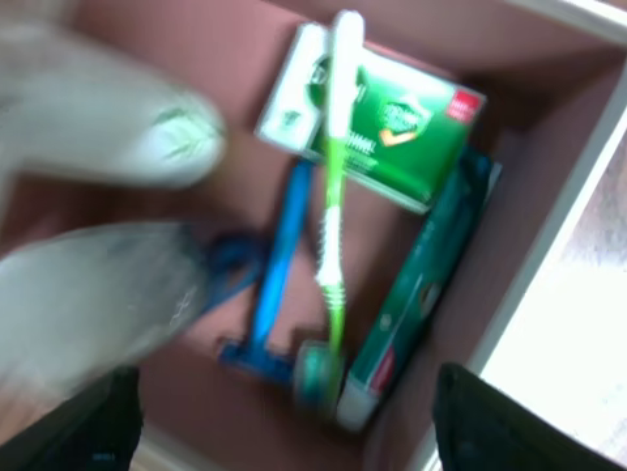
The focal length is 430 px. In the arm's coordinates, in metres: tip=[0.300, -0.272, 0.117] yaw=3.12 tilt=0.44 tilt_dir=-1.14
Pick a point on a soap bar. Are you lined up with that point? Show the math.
Soap bar: pixel (414, 110)
Where the gripper would land: (324, 288)
Offset right in the image ≈ 0.040 m
Offset up in the image ≈ 0.084 m
Image right, in the arm's axes = (cos(yaw), sin(yaw)) = (cos(3.12), sin(3.12)) = (-1.000, 0.022)
Image up, in the arm's axes = (-sin(yaw), cos(yaw)) = (-0.022, -1.000)
Move = offset right × image right + offset up × image up = 0.040 × (-1.000, 0.022) + 0.084 × (-0.022, -1.000) = (-0.042, -0.083) m
Goal = tip + move = (0.300, -0.272) + (-0.042, -0.083) = (0.258, -0.355) m
Length of the move = √((-0.042)² + (-0.083)²) = 0.093 m
Lined up (within 0.02 m)? 0.093 ≥ 0.02, so no
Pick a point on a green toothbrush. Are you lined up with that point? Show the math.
Green toothbrush: pixel (319, 372)
Where the gripper would land: (324, 288)
Offset right in the image ≈ -0.002 m
Offset up in the image ≈ -0.044 m
Image right, in the arm's axes = (cos(yaw), sin(yaw)) = (cos(3.12), sin(3.12)) = (-1.000, 0.022)
Image up, in the arm's axes = (-sin(yaw), cos(yaw)) = (-0.022, -1.000)
Move = offset right × image right + offset up × image up = -0.002 × (-1.000, 0.022) + (-0.044) × (-0.022, -1.000) = (0.003, 0.044) m
Goal = tip + move = (0.300, -0.272) + (0.003, 0.044) = (0.303, -0.228) m
Length of the move = √(0.003² + 0.044²) = 0.044 m
Lined up (within 0.02 m)? 0.044 ≥ 0.02, so no
